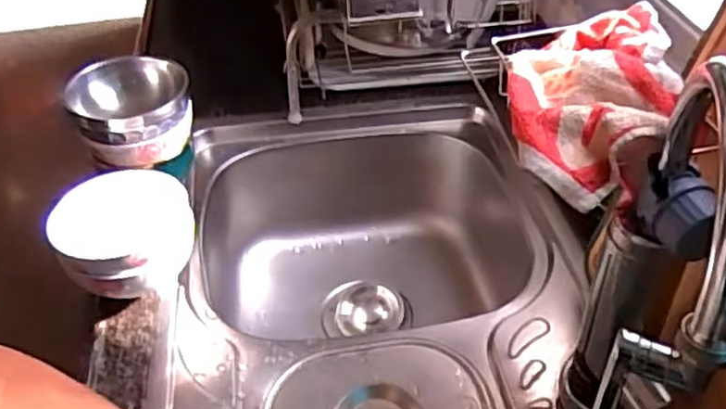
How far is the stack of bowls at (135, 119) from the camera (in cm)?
74.8
